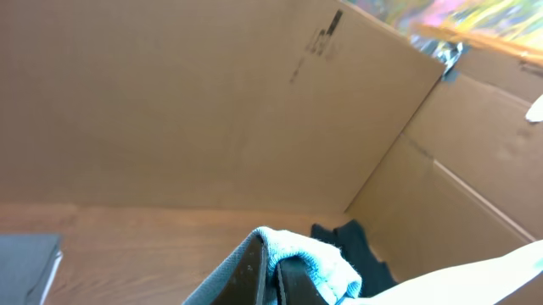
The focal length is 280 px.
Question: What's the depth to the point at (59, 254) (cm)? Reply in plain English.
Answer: 64.8 cm.

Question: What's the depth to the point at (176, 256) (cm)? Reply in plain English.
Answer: 77.8 cm.

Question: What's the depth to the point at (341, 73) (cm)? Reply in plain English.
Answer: 84.7 cm.

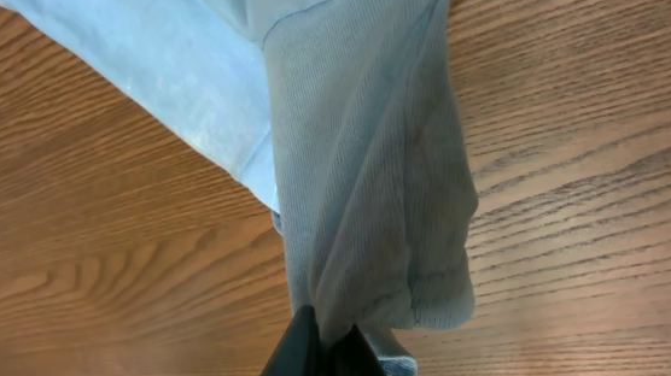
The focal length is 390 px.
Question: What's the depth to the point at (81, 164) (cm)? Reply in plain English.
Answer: 25.4 cm.

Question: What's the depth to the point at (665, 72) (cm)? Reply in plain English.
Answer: 15.1 cm.

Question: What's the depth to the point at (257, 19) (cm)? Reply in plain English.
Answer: 18.1 cm.

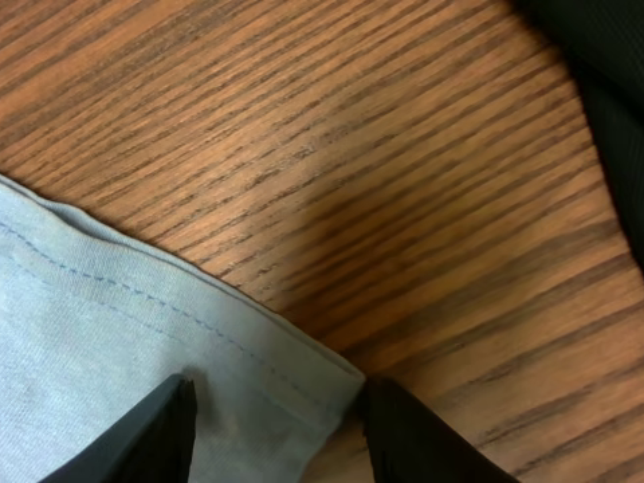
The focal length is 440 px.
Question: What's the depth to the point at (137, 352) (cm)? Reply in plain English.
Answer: 9.8 cm.

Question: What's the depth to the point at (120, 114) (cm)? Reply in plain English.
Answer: 9.8 cm.

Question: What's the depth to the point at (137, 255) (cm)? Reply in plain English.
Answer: 9.7 cm.

